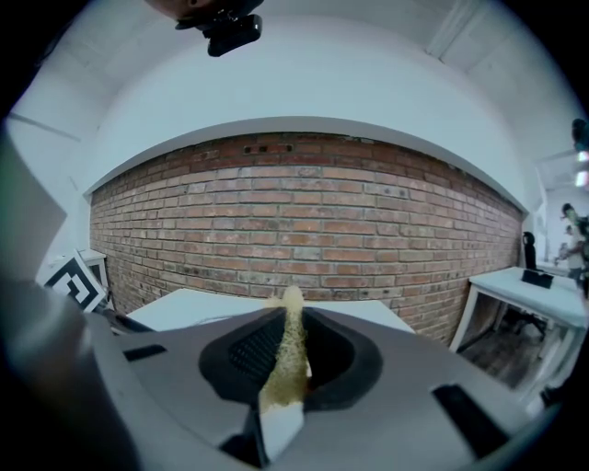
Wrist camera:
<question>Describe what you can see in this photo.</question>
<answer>A wide-angle view shows a grey and black gripper with a long, thin yellowish item between its jaws. Behind it are a white table and a brick wall with a white wall above it. Another white table stands to the right, and a black and white square marker is on the left.</answer>
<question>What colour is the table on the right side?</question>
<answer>White</answer>
<question>what is distance of the point seen at (287, 354) to the camera
Give it in inches. Just the number.</question>
<answer>3.5</answer>
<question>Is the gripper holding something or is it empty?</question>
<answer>Holding something</answer>
